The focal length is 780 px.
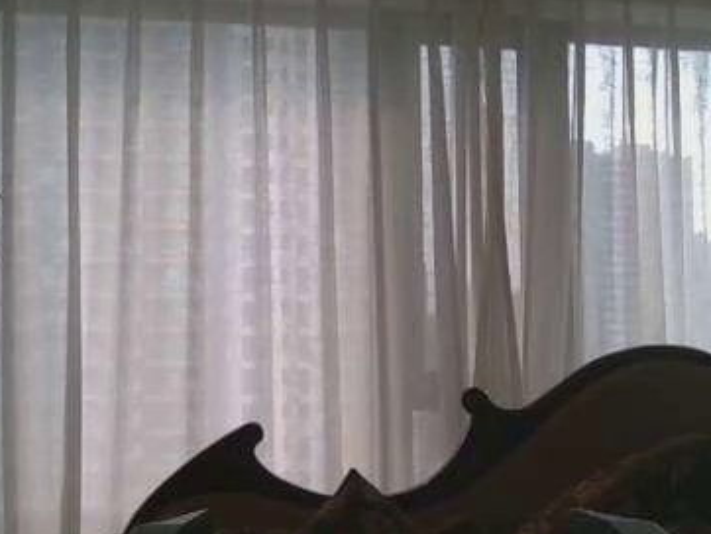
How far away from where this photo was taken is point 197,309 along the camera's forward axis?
2376 millimetres

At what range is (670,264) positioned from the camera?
265.4cm

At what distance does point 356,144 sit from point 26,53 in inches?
41.12

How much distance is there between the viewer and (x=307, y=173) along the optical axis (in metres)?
2.490

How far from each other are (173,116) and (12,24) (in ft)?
1.815

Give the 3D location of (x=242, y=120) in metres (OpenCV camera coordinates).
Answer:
(-0.357, -0.457, 2.482)

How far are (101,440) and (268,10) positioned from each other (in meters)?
1.445

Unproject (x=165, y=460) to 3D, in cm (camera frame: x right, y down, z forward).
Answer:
(-57.7, 58.7, 229.3)

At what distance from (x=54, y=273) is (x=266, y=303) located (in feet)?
2.108

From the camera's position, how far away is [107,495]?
225.3 centimetres

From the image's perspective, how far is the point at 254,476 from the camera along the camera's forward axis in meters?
1.758

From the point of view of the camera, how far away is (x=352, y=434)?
2392 millimetres

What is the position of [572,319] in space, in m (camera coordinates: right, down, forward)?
(0.724, 0.175, 2.577)

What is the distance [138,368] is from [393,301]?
0.820 meters

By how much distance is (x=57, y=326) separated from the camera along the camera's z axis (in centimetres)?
230.5

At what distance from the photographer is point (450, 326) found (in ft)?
8.176

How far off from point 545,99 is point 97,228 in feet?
5.010

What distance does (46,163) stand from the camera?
7.780 ft
